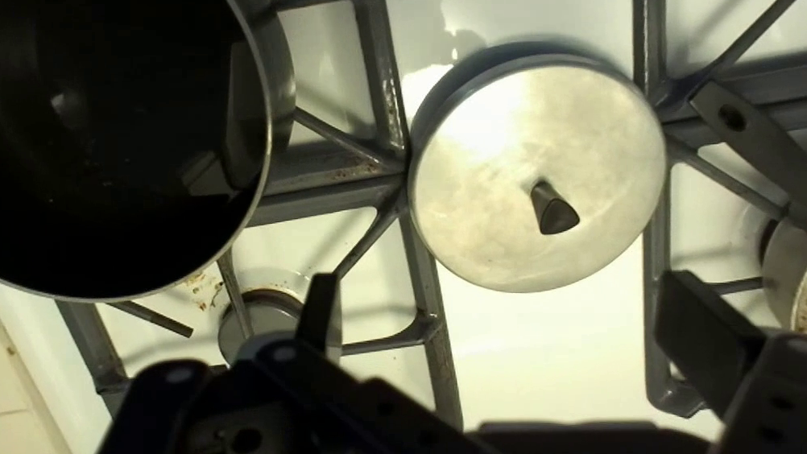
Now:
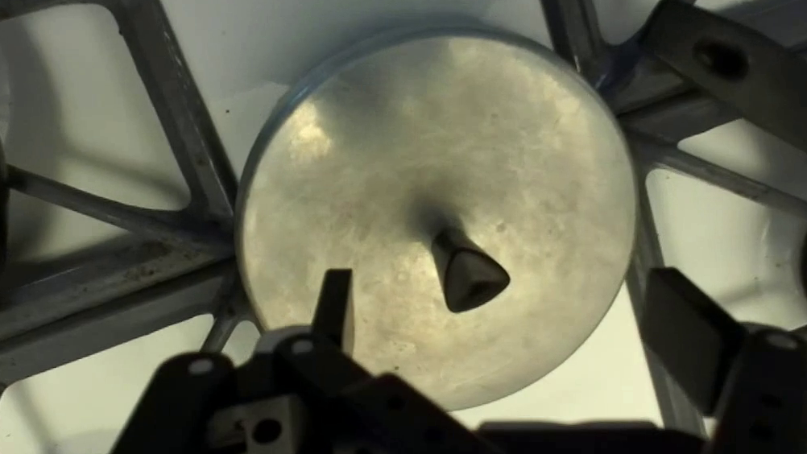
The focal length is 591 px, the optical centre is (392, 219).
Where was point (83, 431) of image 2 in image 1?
[263, 266]
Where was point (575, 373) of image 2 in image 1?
[595, 284]
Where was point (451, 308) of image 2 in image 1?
[541, 232]
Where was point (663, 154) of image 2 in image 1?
[686, 157]
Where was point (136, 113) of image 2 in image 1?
[350, 70]
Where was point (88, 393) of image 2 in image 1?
[273, 243]
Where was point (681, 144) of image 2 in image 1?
[700, 150]
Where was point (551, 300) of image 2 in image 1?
[594, 236]
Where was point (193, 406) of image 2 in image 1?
on the gripper
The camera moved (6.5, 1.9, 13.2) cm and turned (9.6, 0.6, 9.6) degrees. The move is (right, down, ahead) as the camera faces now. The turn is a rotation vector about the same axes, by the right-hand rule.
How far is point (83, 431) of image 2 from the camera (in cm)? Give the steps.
In image 1: (263, 266)
Lens distortion: small
Without the rotation = (263, 266) rotated by (-9.6, -0.6, -9.6) degrees = (271, 390)
Disparity in x = 271 - 83 = 188 px
Pixels from centre = 271 - 392 = -121 px
Depth = (focal length · move right - pixels from centre · move ahead) / disparity = (591 · 6.5 - (-121) · 13.2) / 188 = (3841.5 - (-1597.2)) / 188 = 5438.7 / 188 = 28.9 cm
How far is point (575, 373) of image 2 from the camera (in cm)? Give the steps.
In image 1: (595, 284)
Lens distortion: small
Without the rotation = (595, 284) rotated by (-9.6, -0.6, -9.6) degrees = (610, 350)
Disparity in x = 610 - 575 = 35 px
Pixels from centre = 610 - 392 = 218 px
Depth = (focal length · move right - pixels from centre · move ahead) / disparity = (591 · 6.5 - 218 · 13.2) / 35 = (3841.5 - 2877.6) / 35 = 963.9 / 35 = 27.5 cm
